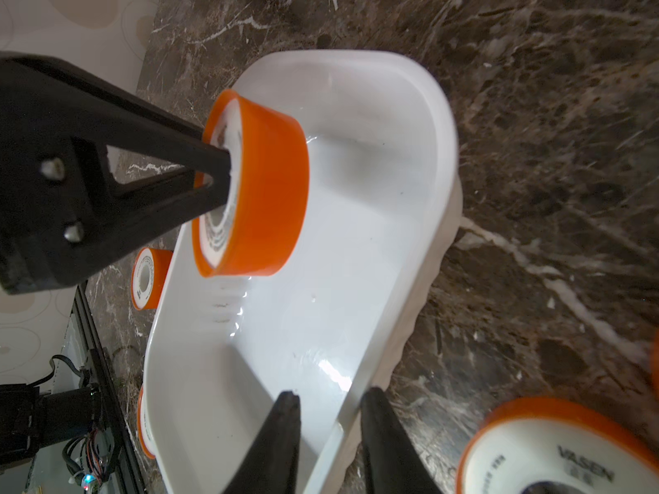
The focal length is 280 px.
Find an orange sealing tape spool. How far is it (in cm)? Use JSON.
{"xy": [151, 266], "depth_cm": 33.1}
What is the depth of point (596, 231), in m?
0.114
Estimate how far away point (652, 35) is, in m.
0.110
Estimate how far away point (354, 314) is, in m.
0.175
